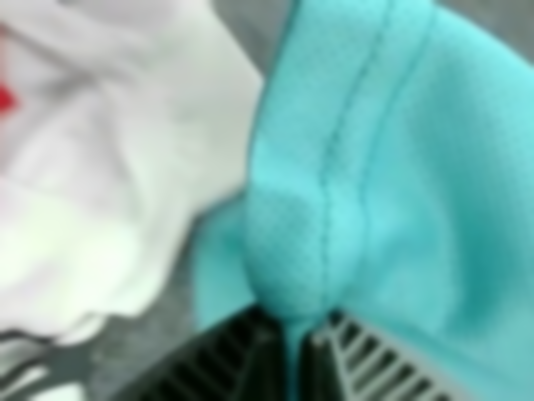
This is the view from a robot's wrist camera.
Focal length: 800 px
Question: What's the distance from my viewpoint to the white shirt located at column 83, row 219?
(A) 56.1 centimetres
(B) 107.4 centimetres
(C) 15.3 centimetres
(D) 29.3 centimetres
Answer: D

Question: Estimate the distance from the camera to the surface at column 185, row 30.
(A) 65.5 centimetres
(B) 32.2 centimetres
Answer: B

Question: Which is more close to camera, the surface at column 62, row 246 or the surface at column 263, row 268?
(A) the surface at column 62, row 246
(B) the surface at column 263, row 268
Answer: B

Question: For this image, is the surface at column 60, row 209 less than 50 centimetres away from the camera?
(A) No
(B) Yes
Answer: B

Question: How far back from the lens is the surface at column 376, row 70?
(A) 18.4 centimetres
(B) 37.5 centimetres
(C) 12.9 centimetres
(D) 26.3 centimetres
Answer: C

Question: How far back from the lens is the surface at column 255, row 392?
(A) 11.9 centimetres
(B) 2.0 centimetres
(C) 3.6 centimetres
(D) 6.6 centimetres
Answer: A

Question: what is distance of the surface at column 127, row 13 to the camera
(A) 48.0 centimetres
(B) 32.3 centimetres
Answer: B

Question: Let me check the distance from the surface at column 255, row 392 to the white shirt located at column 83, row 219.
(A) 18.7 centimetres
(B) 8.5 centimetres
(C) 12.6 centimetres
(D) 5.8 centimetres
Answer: A

